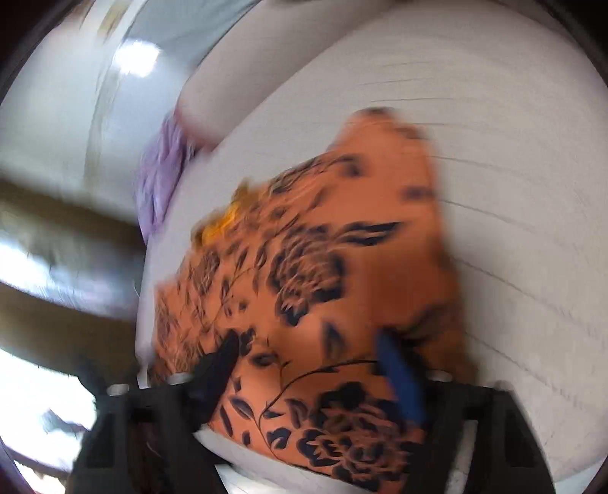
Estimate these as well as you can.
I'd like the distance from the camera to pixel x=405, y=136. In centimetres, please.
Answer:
13
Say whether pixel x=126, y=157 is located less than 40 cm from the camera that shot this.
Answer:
nope
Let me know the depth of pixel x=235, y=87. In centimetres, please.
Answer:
43
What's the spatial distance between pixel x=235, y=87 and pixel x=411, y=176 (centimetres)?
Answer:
54
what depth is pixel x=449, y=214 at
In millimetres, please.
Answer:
103
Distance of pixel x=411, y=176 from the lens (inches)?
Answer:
5
